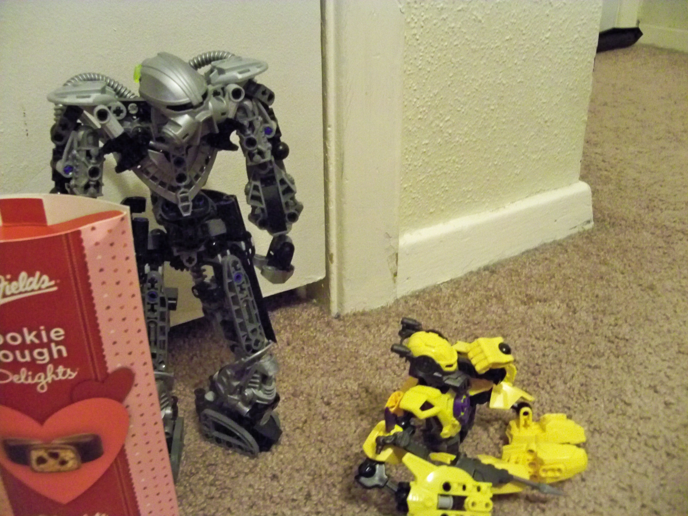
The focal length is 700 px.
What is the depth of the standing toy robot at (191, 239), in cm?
35.5
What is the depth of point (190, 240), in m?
0.31
